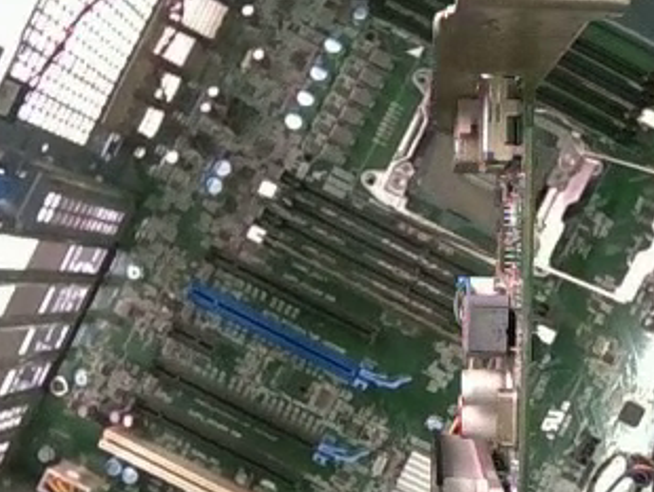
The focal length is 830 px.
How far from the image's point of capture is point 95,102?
1.251 feet

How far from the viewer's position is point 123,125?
41.1cm

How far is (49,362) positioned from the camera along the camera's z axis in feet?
1.36

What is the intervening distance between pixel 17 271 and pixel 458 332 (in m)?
0.20

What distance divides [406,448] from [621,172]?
17.3 cm

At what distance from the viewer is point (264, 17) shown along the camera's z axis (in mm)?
423

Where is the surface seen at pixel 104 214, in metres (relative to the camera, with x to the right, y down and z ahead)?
(-0.099, -0.013, 0.392)

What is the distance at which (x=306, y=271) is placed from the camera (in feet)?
1.35

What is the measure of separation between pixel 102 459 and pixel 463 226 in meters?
0.21

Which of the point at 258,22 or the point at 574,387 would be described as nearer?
the point at 574,387

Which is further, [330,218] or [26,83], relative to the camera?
[330,218]

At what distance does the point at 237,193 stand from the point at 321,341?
8.3 centimetres

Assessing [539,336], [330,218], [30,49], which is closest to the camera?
[30,49]

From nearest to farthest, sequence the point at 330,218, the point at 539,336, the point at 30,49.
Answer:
the point at 30,49, the point at 539,336, the point at 330,218

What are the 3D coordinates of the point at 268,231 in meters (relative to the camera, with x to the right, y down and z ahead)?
(-0.027, -0.006, 0.412)

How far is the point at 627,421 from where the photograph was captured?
391 mm

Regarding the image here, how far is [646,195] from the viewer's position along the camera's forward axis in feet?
1.30

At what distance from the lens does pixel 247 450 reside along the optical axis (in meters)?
0.41

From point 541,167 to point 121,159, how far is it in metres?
0.20

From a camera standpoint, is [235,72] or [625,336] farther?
[235,72]

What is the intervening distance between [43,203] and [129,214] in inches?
3.54

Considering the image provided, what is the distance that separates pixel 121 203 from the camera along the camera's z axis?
407mm

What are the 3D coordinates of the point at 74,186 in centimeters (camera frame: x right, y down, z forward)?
(-10.0, -2.3, 35.3)
